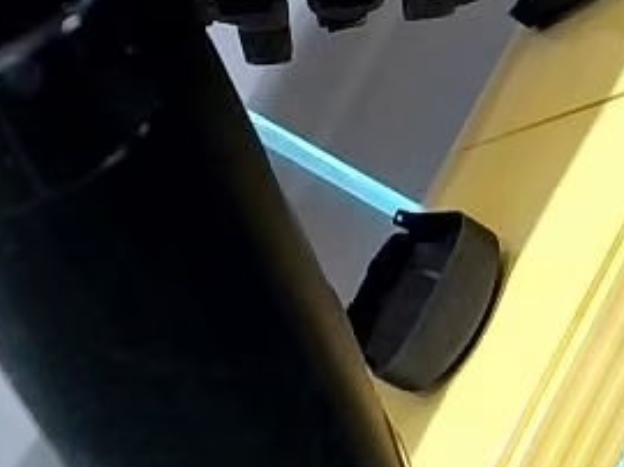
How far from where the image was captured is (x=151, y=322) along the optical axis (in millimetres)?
63

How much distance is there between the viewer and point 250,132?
6.8 cm

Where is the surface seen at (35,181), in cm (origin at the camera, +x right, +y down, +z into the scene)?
(-2.2, -0.4, 5.4)

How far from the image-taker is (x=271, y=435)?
0.071 meters

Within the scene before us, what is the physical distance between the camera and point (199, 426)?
69 mm

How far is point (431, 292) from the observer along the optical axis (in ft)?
1.564

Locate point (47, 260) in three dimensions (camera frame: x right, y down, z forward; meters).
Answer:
(-0.023, 0.002, 0.058)

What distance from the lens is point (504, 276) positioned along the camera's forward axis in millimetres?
482

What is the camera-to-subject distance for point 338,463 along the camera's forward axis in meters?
0.077

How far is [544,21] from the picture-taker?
70.5 cm

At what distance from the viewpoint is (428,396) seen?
1.592 ft

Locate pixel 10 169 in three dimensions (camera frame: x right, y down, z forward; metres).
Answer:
(-0.024, -0.005, 0.054)
